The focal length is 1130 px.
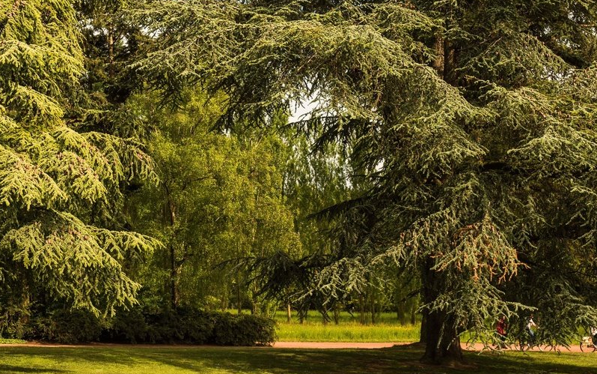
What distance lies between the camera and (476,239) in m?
23.0

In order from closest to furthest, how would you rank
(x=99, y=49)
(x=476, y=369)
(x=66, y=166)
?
(x=66, y=166) → (x=476, y=369) → (x=99, y=49)

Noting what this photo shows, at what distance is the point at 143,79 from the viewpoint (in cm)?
2632

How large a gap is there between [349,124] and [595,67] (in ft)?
18.6

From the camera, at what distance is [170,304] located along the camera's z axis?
119 ft

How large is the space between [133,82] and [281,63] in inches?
246

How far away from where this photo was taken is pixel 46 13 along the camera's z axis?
77.6 feet

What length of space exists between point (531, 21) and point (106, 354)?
523 inches

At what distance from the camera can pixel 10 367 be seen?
24065 mm

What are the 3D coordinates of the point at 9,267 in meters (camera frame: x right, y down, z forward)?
(-5.82, 1.64, 22.60)

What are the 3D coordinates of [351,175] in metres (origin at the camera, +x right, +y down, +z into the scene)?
(1.44, -0.34, 31.31)

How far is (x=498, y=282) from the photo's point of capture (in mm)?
24001

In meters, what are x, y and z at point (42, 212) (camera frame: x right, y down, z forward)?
(-5.10, 0.52, 22.31)

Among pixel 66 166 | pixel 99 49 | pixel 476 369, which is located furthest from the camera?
pixel 99 49

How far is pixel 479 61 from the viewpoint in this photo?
25.6 meters

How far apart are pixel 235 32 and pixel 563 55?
8.23 metres

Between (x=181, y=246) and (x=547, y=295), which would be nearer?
(x=547, y=295)

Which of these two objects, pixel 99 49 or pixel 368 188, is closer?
pixel 368 188

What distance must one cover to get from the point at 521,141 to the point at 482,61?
6.50 feet

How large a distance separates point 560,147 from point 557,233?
137 inches

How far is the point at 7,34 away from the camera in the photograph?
22.4m

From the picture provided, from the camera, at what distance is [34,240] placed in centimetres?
2137

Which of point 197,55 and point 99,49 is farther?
point 99,49
